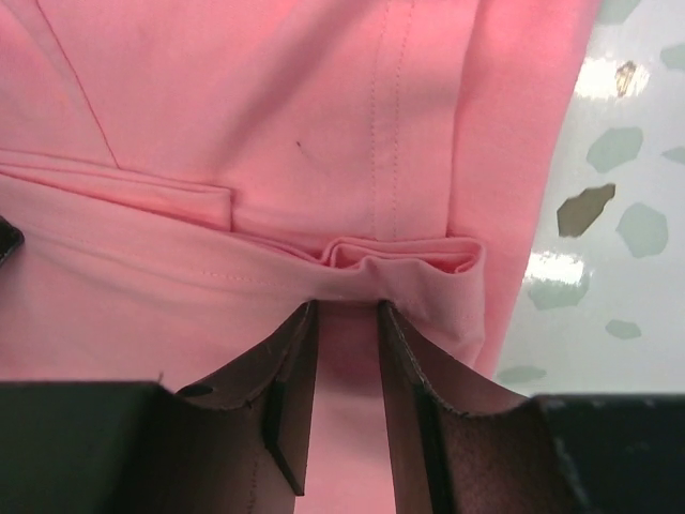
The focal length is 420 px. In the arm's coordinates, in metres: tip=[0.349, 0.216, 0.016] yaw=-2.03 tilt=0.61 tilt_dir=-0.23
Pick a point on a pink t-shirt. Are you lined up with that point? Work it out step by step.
Pink t-shirt: pixel (217, 165)
Spot straight below the gripper: (347, 314)
Gap right in the picture ~ -0.041 m
Gap up in the picture ~ 0.051 m
Picture right, in the arm's axes = (cos(yaw), sin(yaw)) = (cos(-2.03), sin(-2.03)) = (-0.443, -0.896)
Picture up, in the arm's axes = (-sin(yaw), cos(yaw)) = (0.896, -0.443)
Move = gap right * picture right + gap up * picture up = -0.041 * (-0.443, -0.896) + 0.051 * (0.896, -0.443) = (0.064, 0.014) m
New position = tip + move = (0.349, 0.216) + (0.064, 0.014) = (0.413, 0.230) m
Distance to move = sqrt(0.064**2 + 0.014**2) = 0.066 m
Lined up (within 0.02 m)? 0.066 >= 0.02, so no
